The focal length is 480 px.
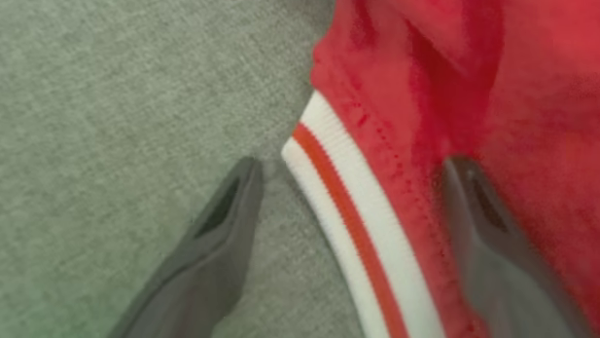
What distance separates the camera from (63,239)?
0.304ft

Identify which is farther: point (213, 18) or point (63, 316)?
point (213, 18)

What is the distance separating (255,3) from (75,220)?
2.42 inches

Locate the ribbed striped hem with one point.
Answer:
[359,254]

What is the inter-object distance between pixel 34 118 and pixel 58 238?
0.03 meters

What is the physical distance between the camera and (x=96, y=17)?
0.357 feet

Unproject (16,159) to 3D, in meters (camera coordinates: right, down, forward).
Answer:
(-0.055, -0.002, 0.097)

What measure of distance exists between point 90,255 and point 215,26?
5.5 centimetres

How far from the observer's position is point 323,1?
115 millimetres

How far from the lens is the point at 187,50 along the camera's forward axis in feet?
0.35

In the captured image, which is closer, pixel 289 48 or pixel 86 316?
pixel 86 316

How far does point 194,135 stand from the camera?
101mm

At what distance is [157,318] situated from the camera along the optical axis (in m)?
0.07

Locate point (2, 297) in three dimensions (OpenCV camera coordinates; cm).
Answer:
(-5.2, 2.3, 8.9)

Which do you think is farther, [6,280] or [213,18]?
[213,18]

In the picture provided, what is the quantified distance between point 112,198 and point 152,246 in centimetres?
1.3

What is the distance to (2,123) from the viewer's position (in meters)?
0.10

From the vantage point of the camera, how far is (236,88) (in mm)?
106
